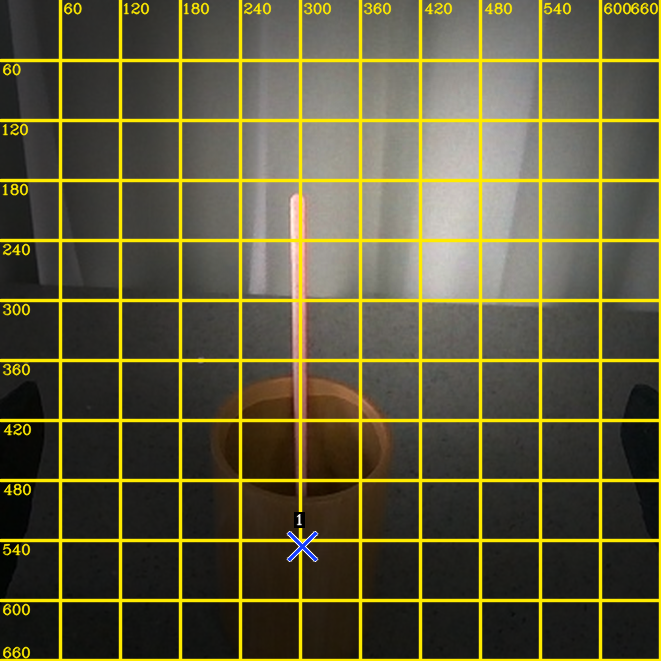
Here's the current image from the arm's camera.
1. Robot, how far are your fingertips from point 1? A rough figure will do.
0.22m.
